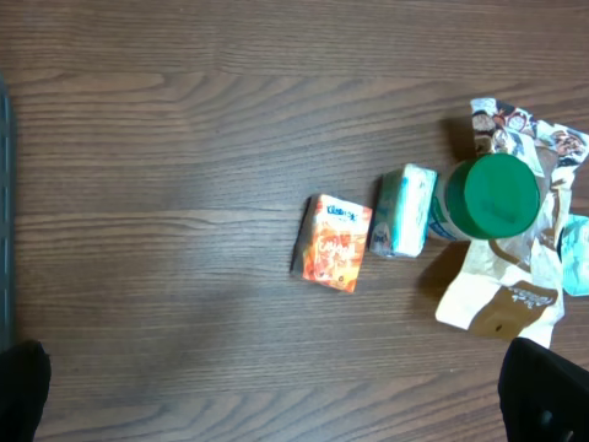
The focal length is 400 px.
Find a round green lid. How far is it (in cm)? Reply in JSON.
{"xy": [492, 197], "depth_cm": 29.9}
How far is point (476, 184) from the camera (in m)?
0.30
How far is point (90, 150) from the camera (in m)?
0.34
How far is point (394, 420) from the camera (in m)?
0.36
